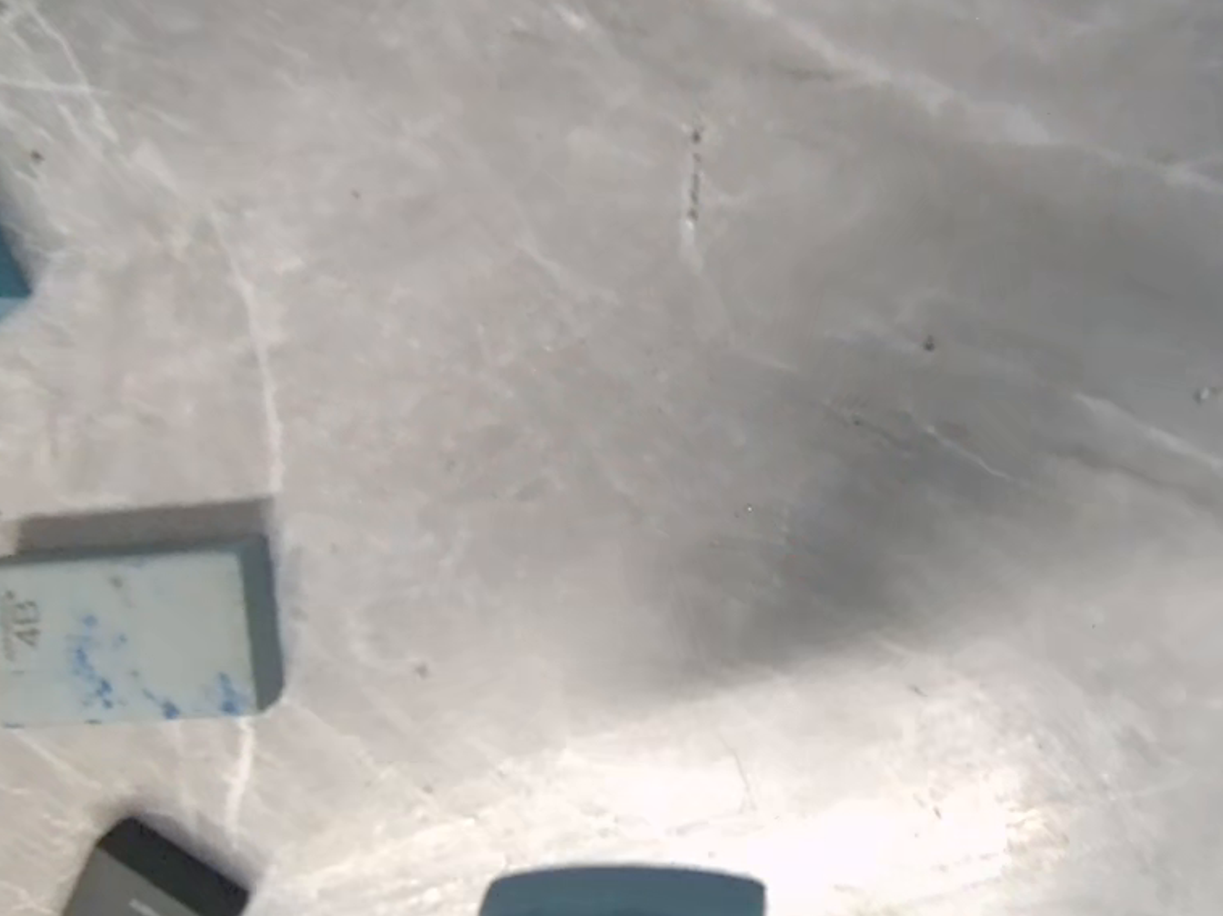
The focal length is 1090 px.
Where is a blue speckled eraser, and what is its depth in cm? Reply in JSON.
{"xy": [126, 636], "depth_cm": 16.7}
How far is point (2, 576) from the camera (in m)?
0.17
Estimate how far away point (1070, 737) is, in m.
0.16
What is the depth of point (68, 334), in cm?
17.4
